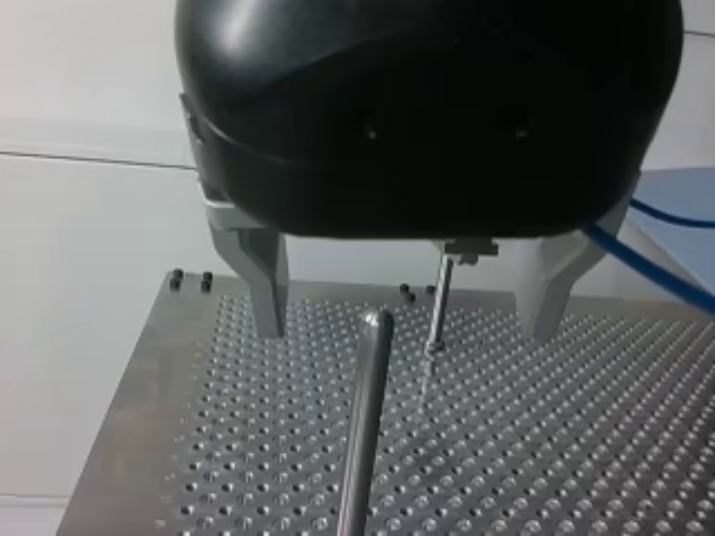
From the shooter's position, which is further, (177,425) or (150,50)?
(150,50)

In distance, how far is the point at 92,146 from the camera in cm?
110.4

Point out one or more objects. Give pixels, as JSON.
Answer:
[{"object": "cable", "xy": [704, 300]}]

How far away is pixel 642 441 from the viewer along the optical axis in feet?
1.588

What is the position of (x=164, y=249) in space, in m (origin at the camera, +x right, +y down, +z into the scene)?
(-0.330, -0.032, 1.159)

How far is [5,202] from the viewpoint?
43.38 inches

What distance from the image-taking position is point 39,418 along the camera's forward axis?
4.060 ft

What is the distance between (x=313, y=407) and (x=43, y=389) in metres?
0.922

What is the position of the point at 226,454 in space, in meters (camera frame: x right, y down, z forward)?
(-0.080, 0.114, 0.413)

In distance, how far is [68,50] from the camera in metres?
1.058

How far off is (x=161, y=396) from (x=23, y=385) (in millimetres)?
880

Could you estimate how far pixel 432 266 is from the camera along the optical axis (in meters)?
1.209

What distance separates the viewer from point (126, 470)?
15.27 inches

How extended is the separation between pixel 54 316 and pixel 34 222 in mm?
168

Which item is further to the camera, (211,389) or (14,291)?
(14,291)

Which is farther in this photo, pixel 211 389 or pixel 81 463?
pixel 81 463

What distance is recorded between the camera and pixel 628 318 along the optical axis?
2.405ft

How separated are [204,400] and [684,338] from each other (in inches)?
19.37
